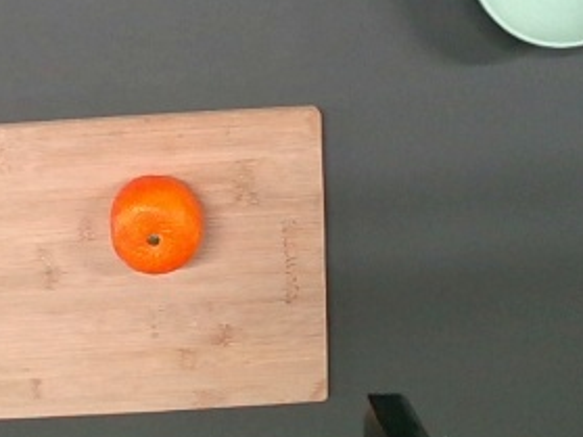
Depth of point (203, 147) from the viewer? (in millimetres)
about 596 mm
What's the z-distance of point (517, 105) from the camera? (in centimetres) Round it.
about 63 cm
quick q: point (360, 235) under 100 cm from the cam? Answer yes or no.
yes
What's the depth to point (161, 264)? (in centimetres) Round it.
about 57 cm
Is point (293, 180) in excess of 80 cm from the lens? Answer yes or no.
no
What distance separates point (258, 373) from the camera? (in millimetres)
about 653 mm
